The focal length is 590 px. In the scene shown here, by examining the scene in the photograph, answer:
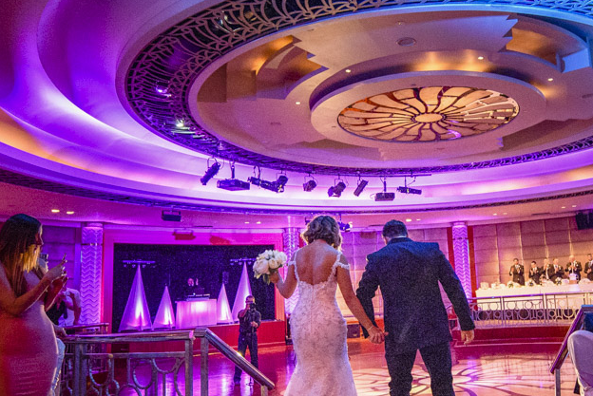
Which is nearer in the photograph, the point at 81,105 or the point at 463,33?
the point at 463,33

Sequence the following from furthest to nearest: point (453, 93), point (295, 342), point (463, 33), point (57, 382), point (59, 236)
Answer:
point (59, 236) → point (453, 93) → point (463, 33) → point (57, 382) → point (295, 342)

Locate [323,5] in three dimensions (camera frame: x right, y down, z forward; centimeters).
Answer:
(29, -166, 517)

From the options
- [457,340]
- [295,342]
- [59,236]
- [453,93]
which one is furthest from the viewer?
[59,236]

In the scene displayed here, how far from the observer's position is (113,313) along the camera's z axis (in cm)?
1647

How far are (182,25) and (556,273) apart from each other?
523 inches

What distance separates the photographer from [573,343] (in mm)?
2045

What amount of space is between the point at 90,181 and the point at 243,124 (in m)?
3.78

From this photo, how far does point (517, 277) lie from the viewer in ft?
52.8

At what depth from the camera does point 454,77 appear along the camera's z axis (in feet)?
22.6

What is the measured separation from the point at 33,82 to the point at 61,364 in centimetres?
353

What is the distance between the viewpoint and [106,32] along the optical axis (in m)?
6.30

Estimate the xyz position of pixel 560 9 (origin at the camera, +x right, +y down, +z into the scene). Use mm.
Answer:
(2454, -1753, 5078)

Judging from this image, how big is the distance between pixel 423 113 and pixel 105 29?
4283 mm

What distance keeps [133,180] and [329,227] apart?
8757mm

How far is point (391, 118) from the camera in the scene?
874cm

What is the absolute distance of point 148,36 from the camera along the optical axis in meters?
5.73

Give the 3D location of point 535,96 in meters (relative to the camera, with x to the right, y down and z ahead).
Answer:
(3.19, -1.35, 7.32)

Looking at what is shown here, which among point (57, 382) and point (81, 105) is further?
point (81, 105)

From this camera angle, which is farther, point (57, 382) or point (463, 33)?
point (463, 33)

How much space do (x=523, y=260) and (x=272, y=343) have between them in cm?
773

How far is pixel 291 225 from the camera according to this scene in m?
17.4

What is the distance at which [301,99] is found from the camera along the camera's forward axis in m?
7.92
